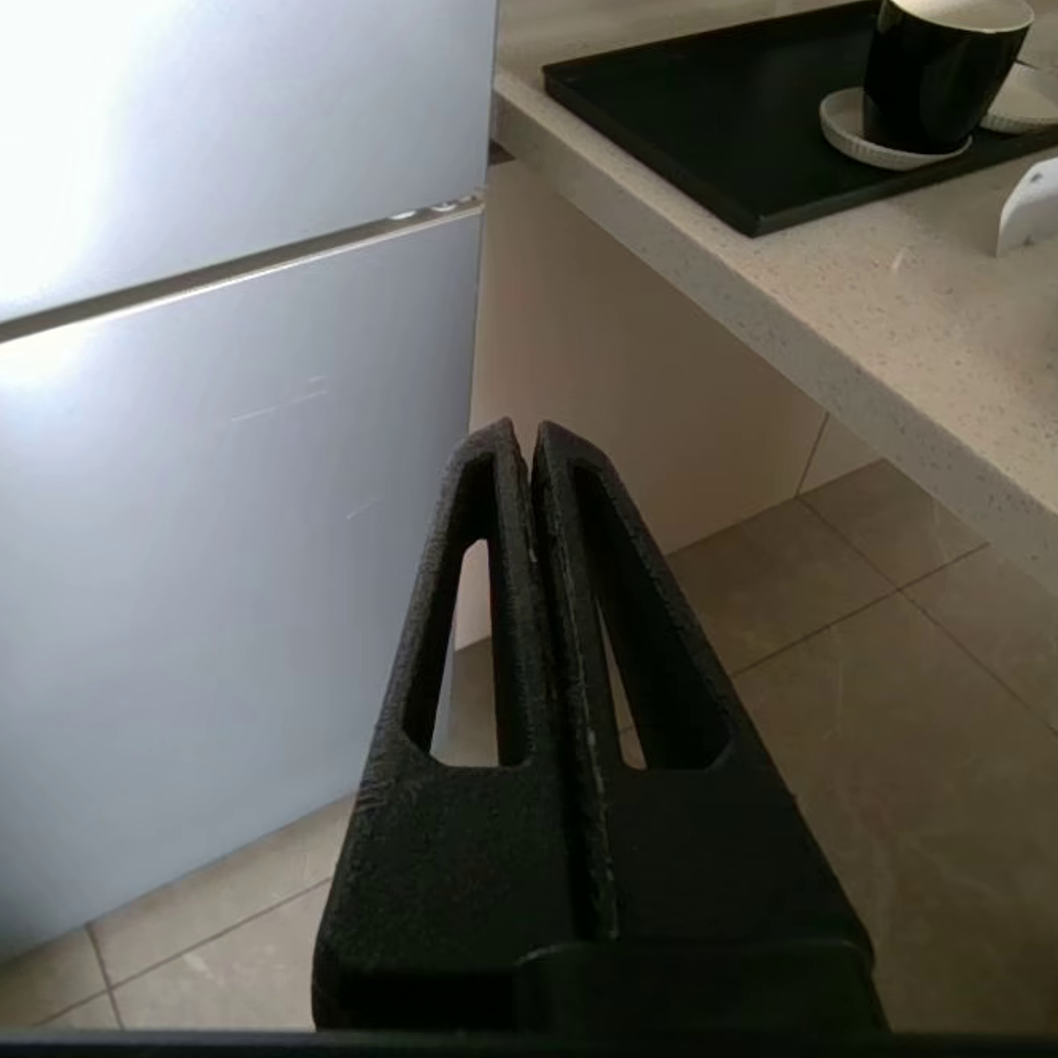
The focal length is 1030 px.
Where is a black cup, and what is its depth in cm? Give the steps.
Pixel: (955, 21)
Endpoints: (871, 49), (1002, 82)
Size in the image = sqrt((1002 - 871)**2 + (82 - 49)**2) = 135 px
Actual size ~ 8.2 cm
Depth = focal length * actual size / size in the image = 1030 * 8.2 / 135 = 62.6 cm
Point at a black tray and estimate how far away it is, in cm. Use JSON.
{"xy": [700, 101], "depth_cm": 75.3}
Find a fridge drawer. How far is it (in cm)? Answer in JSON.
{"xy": [50, 554], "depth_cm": 76.2}
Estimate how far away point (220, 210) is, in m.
0.655
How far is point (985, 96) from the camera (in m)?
0.649
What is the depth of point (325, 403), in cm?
81.1
